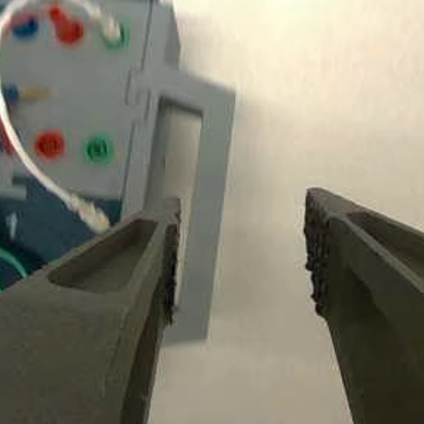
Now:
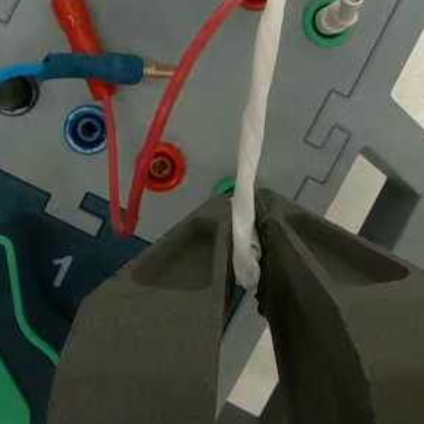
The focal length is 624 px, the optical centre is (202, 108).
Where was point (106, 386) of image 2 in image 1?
on the gripper
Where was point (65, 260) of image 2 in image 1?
[12, 217]
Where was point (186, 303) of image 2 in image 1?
on the gripper
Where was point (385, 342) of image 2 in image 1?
on the gripper
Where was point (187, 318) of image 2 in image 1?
on the gripper
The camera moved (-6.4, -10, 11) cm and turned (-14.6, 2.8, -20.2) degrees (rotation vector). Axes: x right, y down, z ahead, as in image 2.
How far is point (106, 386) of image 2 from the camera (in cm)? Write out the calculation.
Same point in image 1: it moves with the camera, so can't triangulate
Estimated depth ~ 7.0 cm
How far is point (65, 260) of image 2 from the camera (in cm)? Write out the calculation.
Same point in image 1: (12, 217)
Lens distortion: small
Corrected for the turn = (12, 217) rotated by (14.6, -2.8, 20.2) degrees = (-20, -19)
Shift in y = -19 - 260 = -279 px
Pixels from centre = -19 - 108 = -127 px
Depth = (focal length * move down - pixels from centre * move ahead) / shift = (624 * (-10) - (-127) * 11) / (-279) = (-6240 - (-1397)) / (-279) = -4843 / (-279) = 17.4 cm
